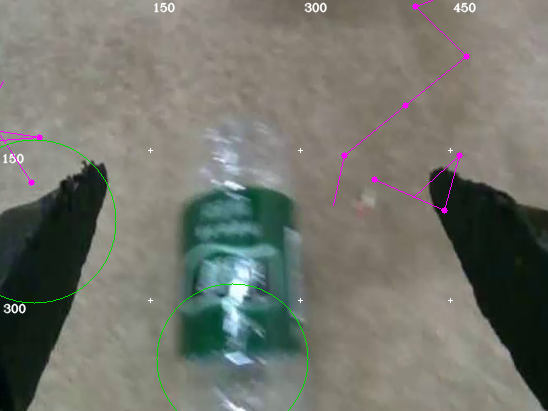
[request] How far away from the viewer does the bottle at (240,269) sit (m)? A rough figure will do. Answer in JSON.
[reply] {"value_m": 0.19}
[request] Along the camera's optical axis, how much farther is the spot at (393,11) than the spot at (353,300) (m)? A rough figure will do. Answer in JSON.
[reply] {"value_m": 0.10}
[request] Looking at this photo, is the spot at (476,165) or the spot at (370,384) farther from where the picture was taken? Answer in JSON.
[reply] {"value": "spot at (476,165)"}
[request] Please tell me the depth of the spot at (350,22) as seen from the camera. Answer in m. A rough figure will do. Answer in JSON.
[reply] {"value_m": 0.34}
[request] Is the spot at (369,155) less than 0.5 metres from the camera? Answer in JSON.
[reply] {"value": true}
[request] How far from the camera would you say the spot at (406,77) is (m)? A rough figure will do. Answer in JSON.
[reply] {"value_m": 0.33}
